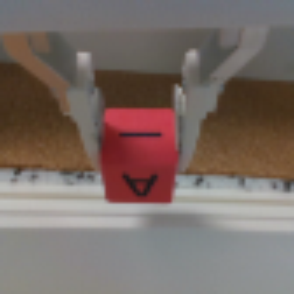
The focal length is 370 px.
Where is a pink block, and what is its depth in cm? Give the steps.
Location: (138, 152)
Edge pixels: (103, 155), (176, 155)
Size in the image = 176 - 103 = 73 px
Real size ≈ 3.4 cm
Distance = focal length · real size / size in the image = 370 · 3.4 / 73 = 17.2 cm
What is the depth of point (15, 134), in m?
0.286
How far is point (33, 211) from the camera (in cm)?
22.1
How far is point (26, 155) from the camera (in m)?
0.257
